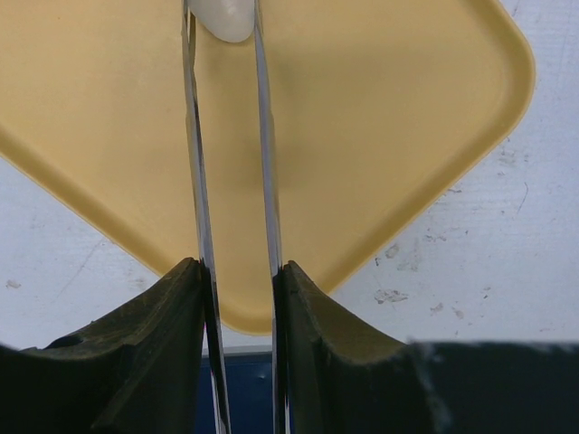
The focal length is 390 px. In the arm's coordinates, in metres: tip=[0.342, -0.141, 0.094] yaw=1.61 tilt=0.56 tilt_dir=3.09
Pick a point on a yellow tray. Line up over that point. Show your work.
Yellow tray: pixel (402, 74)
Where the gripper would land: (239, 205)
Gap right in the picture ~ 0.086 m
Gap up in the picture ~ 0.072 m
Picture right, in the arm's axes = (cos(yaw), sin(yaw)) = (cos(1.61), sin(1.61)) = (-0.039, 0.999)
Picture up, in the arm's axes = (-sin(yaw), cos(yaw)) = (-0.999, -0.039)
Move = gap right * picture right + gap up * picture up = 0.086 * (-0.039, 0.999) + 0.072 * (-0.999, -0.039) = (-0.075, 0.083) m
Goal = tip + move = (0.342, -0.141) + (-0.075, 0.083) = (0.267, -0.058) m
Distance to move = sqrt((-0.075)**2 + 0.083**2) = 0.112 m
Lined up already (within 0.02 m)? 0.112 >= 0.02, so no
